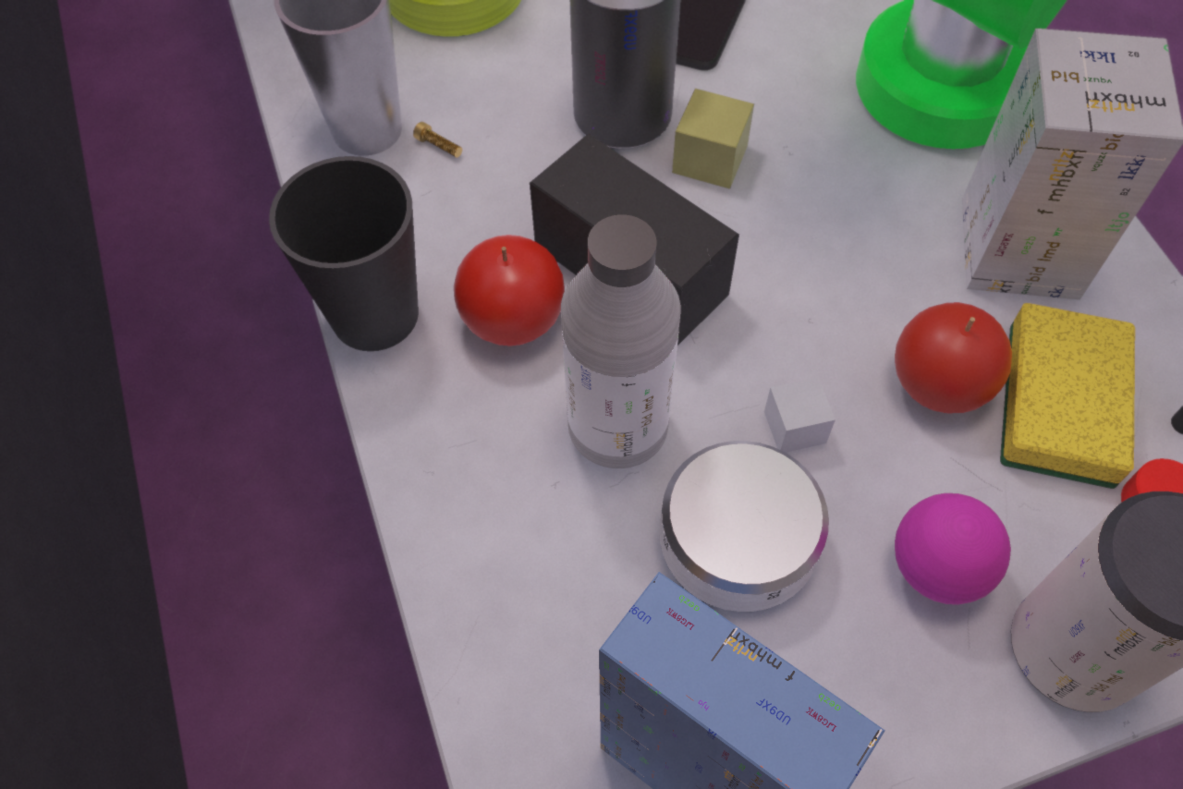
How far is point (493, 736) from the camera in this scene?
53.6 cm

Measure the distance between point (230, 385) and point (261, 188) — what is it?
12.46 inches

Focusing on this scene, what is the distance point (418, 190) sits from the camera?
70.8cm

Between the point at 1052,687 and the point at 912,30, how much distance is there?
0.409 m

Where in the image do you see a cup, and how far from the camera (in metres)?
[347, 229], 0.632 metres

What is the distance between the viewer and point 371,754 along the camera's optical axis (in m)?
1.141

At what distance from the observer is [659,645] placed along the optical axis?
391 mm

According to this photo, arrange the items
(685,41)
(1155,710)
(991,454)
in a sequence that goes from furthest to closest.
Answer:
(685,41) > (991,454) > (1155,710)

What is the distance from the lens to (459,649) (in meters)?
0.557

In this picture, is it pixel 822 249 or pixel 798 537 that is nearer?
pixel 798 537

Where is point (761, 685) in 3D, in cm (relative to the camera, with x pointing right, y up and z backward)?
(5.9, -10.2, -38.3)

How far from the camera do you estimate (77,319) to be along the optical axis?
1263 millimetres

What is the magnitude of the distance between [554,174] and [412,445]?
176 mm

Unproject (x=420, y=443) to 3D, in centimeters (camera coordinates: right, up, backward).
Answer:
(-9.6, -2.8, -61.6)

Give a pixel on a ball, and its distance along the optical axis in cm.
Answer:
(952,548), 52.6 cm

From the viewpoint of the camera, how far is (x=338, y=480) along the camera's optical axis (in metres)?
1.298

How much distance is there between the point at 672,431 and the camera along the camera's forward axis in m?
0.618

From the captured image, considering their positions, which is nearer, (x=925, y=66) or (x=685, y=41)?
(x=925, y=66)

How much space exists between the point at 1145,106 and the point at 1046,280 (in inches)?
4.90
